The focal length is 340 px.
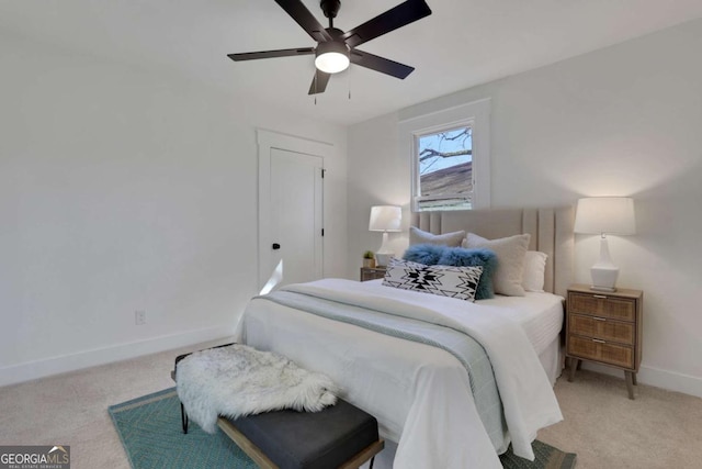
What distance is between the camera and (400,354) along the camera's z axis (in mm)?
1428

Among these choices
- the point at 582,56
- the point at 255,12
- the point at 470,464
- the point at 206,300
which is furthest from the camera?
the point at 206,300

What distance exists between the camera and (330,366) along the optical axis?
167 centimetres

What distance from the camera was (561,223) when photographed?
9.23ft

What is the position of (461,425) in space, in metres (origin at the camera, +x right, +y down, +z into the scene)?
(0.40, 0.70, 1.24)

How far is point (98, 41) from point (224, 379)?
2.69 metres

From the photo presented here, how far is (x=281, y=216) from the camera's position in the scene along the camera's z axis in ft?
13.4

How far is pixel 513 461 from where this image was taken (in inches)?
66.2

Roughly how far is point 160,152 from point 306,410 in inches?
111

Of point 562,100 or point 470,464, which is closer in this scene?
point 470,464

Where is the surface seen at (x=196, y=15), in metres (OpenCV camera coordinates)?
(-1.02, -1.44, 2.24)

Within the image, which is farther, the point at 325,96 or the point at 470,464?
the point at 325,96

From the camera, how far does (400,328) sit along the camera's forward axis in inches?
63.3

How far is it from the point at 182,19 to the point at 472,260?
262 centimetres

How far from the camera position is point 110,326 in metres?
2.92

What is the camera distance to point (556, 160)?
2.92 m

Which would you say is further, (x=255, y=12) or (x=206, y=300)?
(x=206, y=300)

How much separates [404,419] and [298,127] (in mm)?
3619

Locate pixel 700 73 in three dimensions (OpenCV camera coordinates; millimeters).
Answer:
(2373, -1095, 2309)

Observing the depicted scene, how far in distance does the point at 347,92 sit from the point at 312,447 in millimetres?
3228

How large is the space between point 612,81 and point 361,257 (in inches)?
122

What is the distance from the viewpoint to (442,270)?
2.49 m

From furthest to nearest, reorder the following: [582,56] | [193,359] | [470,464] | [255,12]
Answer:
1. [582,56]
2. [255,12]
3. [193,359]
4. [470,464]
